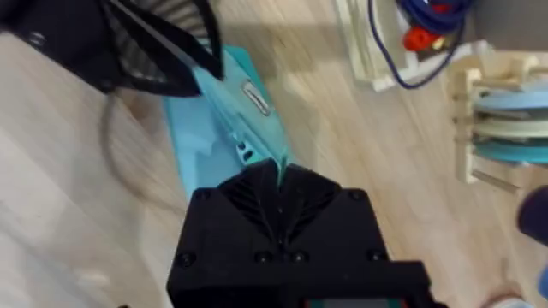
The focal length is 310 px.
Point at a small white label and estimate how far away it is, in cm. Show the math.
Position in the image: (250, 89)
Opposite edges: (244, 82), (269, 112)
Size in pixels = √((269 − 244)² + (112 − 82)²) = 39 px
Actual size ≈ 3.2 cm
Distance = focal length × actual size / size in pixels = 310 × 3.2 / 39 = 25.4 cm
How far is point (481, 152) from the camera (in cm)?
31.2
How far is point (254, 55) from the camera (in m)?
0.281
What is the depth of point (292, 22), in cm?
28.0
